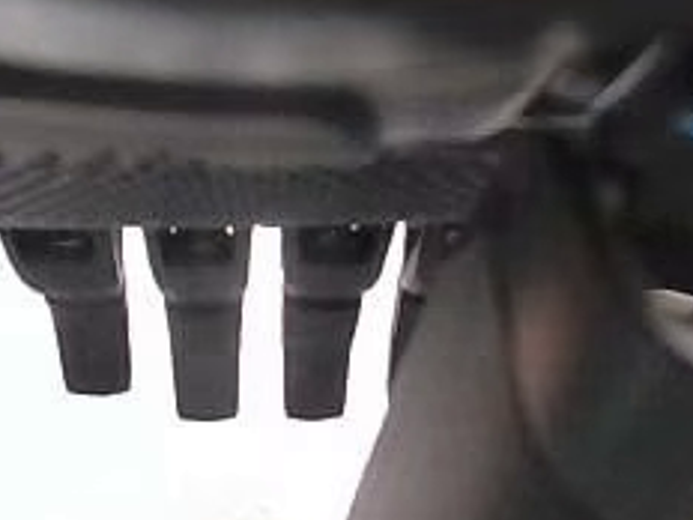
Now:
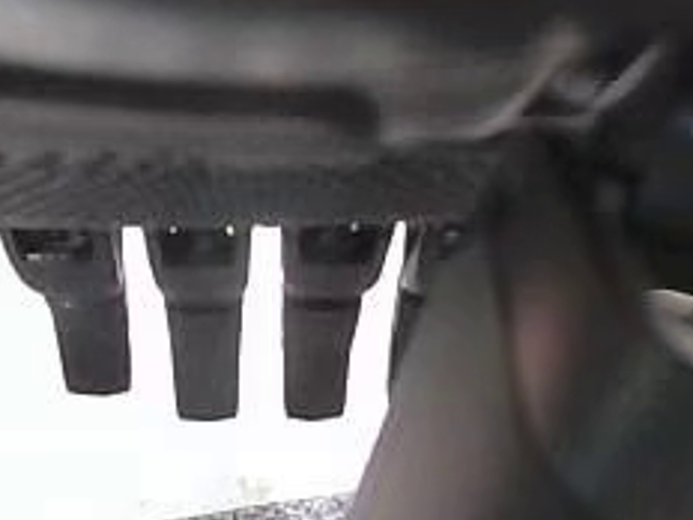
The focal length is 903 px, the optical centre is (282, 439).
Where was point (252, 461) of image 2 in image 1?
[150, 507]
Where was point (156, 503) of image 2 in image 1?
out of view
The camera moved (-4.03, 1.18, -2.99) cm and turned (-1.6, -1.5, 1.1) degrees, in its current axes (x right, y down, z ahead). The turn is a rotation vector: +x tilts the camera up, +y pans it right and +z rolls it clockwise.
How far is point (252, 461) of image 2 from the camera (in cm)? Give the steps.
Match in image 1: (150, 507)
Lens distortion: small
Without the rotation = (150, 507) rotated by (1.6, 1.5, -1.1) degrees = (175, 484)
Disparity in x = 175 - 252 = -77 px
Pixels from centre = 175 - 282 = -107 px
Depth = (focal length * move right - pixels from centre * move ahead) / disparity = (903 * (-4.03) - (-107) * (-2.99)) / (-77) = (-3639.09 - 319.93) / (-77) = -3959.02 / (-77) = 51.4 cm
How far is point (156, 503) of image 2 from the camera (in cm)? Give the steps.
Match in image 1: out of view, so can't triangulate
Depth ~ 50.6 cm
